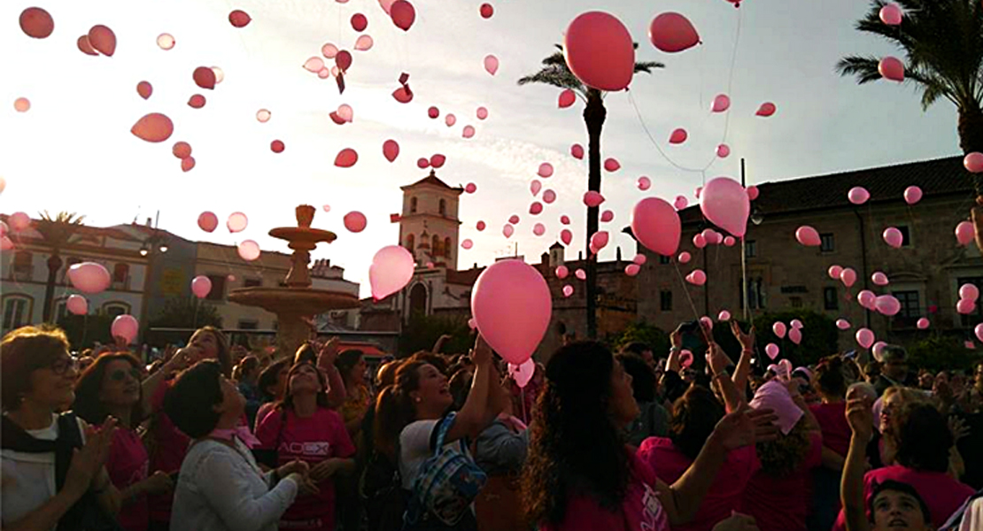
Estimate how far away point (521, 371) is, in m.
4.99
